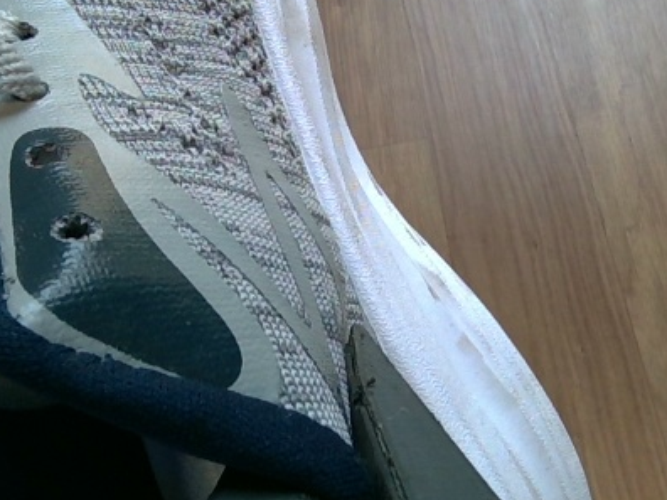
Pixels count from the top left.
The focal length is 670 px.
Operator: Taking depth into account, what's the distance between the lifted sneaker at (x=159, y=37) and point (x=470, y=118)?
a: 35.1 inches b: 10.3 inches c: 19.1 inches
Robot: c
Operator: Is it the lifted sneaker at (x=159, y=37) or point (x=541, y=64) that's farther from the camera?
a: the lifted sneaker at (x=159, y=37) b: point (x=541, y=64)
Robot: b
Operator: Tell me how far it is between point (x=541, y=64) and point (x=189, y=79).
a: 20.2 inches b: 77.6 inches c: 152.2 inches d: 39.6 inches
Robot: a
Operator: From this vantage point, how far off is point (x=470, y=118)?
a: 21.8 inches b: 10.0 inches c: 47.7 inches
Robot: a
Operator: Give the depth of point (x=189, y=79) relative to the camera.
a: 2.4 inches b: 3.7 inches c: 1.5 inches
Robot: b
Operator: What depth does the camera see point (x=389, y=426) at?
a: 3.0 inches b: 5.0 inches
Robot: a
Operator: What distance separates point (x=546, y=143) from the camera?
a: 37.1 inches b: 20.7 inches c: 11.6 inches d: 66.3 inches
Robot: b
